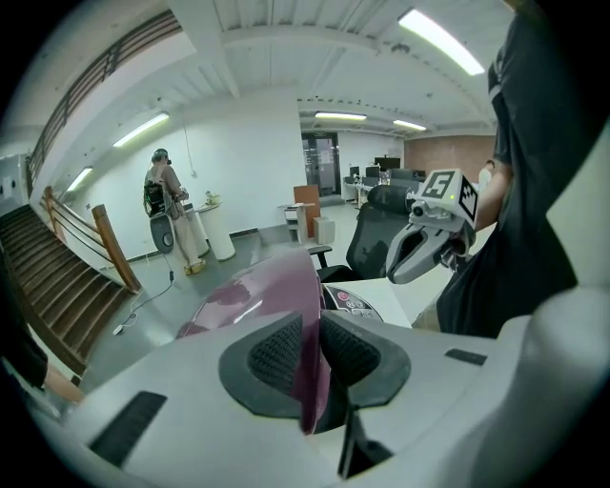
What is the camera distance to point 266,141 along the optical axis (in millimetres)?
2063

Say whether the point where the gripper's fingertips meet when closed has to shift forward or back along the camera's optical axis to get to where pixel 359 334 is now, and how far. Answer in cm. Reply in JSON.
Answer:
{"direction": "back", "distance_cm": 3.1}

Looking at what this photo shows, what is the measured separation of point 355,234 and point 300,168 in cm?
182.9

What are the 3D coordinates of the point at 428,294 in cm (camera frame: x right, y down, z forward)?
(139.3, 61.9, 133.5)

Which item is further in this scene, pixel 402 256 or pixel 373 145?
pixel 373 145

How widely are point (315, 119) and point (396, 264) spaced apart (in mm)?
4431

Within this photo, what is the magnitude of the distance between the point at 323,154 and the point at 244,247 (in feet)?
14.020

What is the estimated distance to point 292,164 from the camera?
2330 millimetres

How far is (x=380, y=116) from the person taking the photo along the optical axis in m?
2.890

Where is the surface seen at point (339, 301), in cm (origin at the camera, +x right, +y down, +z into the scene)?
(5.4, 10.5, 23.9)

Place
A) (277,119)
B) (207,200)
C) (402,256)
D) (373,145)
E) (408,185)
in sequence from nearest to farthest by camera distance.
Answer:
(402,256), (207,200), (277,119), (408,185), (373,145)

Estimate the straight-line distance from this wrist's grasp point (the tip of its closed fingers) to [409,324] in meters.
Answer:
0.461

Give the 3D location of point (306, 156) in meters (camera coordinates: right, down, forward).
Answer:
(-0.081, -2.948, 4.541)

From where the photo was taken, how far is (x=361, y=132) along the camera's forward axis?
4218mm

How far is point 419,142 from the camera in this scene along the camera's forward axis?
4.007m

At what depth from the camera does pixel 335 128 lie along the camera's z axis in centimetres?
373.5

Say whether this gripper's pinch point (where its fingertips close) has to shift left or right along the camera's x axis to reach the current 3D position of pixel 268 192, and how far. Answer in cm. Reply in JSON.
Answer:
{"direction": "left", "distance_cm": 72.7}

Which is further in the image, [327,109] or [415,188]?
[327,109]

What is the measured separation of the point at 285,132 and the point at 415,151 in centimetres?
539.7

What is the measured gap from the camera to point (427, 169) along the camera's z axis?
4.029 metres

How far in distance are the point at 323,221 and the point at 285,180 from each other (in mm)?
1000

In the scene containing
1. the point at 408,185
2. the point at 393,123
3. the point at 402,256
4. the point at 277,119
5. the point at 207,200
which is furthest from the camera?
the point at 393,123

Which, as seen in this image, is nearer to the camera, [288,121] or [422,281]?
[422,281]

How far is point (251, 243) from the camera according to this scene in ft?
7.464

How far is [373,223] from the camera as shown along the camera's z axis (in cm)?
99.4

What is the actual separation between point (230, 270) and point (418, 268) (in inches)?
74.17

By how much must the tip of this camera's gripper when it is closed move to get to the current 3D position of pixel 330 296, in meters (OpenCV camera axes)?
(0.032, 0.048, 0.144)
